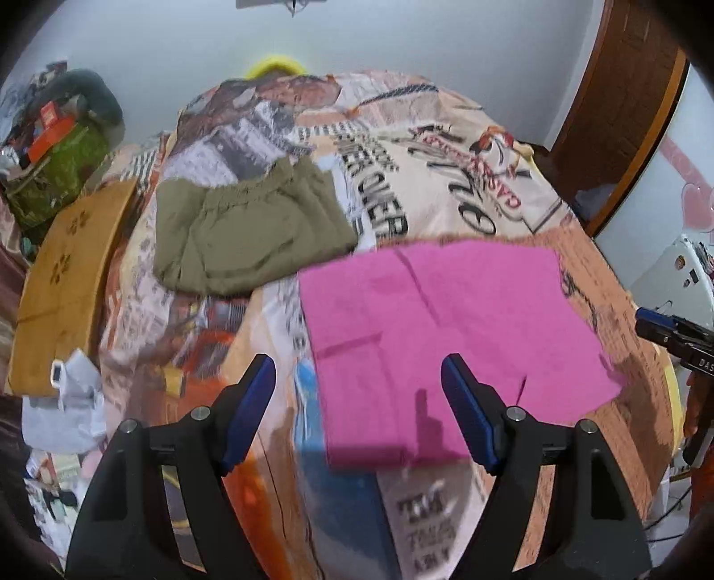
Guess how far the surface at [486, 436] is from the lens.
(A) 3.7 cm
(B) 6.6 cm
(B)
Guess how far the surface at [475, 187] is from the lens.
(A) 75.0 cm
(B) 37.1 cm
(B)
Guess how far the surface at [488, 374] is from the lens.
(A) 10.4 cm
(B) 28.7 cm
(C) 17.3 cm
(C)
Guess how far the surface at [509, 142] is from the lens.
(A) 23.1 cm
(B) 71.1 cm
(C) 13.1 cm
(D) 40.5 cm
(D)
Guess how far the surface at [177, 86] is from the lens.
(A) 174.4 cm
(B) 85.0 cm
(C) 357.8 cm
(B)
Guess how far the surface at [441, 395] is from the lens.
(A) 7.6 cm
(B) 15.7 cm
(B)
